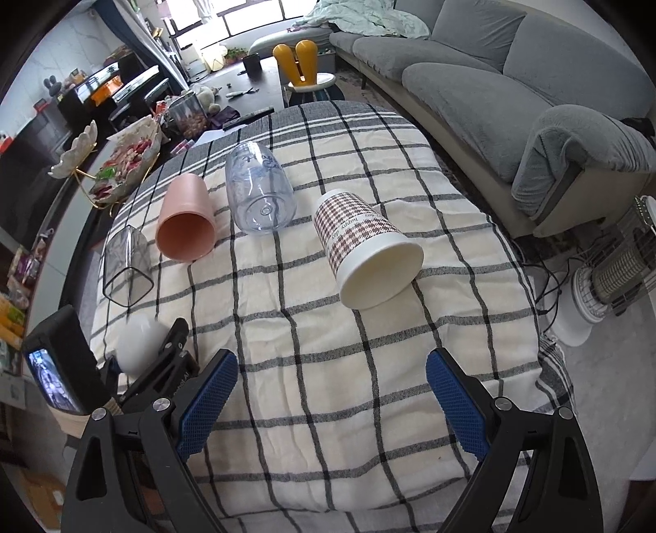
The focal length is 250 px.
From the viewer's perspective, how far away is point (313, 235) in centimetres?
26.3

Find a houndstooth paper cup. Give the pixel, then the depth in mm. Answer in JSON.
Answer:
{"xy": [365, 246], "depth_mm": 170}

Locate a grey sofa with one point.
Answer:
(513, 82)

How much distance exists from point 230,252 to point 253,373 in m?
0.14

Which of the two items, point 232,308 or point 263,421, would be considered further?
point 232,308

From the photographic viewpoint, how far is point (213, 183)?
0.34 m

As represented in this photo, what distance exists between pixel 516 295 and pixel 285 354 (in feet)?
0.75

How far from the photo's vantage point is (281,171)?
243 millimetres

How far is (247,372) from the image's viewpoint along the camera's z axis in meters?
0.21

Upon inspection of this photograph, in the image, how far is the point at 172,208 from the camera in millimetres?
224

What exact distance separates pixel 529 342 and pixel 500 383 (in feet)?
0.17

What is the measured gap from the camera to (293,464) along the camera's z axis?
170 millimetres

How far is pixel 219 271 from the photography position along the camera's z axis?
0.864 feet

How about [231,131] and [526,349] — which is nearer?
[526,349]

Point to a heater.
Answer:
(615, 271)

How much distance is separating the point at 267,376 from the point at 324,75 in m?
1.45

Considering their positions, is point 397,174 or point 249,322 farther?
point 397,174

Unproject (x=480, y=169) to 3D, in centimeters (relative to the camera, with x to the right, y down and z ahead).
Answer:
(45.2, -34.1, 61.2)

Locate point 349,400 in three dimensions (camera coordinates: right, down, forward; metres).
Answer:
(0.014, 0.096, 0.189)

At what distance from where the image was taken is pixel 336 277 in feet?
0.61
